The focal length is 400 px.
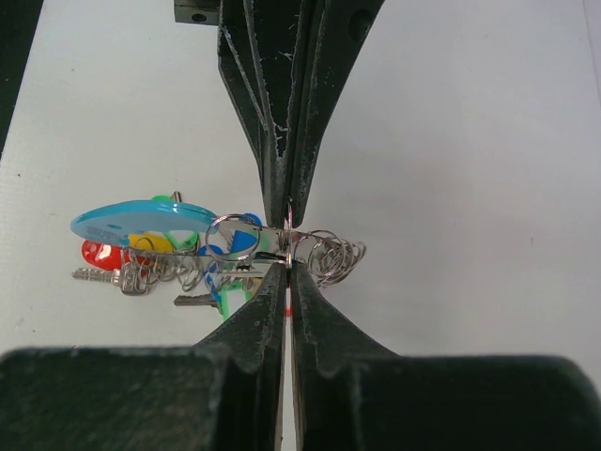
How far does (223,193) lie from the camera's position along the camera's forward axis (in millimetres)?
340

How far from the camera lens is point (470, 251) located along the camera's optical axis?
43.5cm

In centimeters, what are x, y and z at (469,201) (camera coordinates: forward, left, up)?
(45.2, -18.7, 2.7)

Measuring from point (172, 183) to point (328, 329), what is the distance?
0.269 m

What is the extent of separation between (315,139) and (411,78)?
369 millimetres

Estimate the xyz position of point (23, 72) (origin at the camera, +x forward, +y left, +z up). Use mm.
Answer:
(301, 211, 117)

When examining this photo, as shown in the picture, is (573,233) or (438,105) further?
(573,233)

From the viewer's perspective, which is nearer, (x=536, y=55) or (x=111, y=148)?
(x=111, y=148)

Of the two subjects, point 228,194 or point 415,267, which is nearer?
point 228,194

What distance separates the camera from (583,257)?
1.656 feet

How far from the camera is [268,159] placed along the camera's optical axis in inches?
5.99

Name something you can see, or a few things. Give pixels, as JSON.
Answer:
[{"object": "keys", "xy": [116, 256]}]

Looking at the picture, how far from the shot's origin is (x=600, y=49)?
62.7 centimetres

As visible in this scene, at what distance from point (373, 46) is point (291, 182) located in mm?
362

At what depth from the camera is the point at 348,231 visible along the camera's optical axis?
15.03 inches

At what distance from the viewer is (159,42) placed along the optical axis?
35.1cm

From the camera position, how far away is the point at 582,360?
46.1 cm

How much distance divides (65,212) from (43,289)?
0.056m
